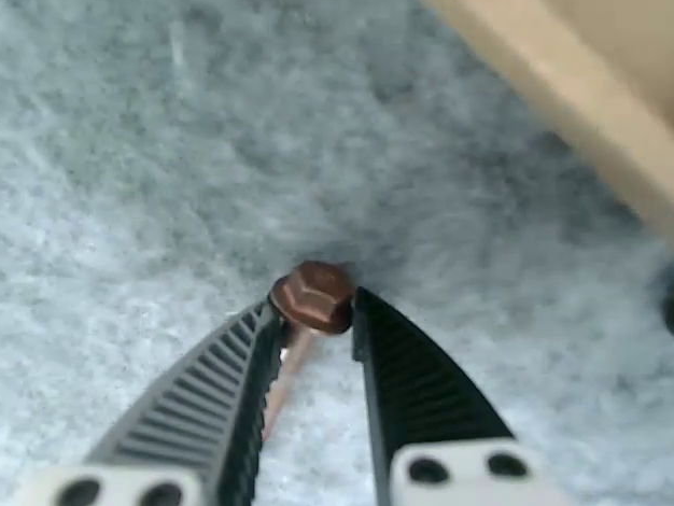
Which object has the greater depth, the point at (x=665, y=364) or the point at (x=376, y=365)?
point at (x=665, y=364)

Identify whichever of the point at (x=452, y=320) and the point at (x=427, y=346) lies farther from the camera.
point at (x=452, y=320)

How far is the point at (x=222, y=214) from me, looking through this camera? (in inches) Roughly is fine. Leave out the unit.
5

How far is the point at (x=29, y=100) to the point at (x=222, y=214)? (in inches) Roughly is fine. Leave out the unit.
2

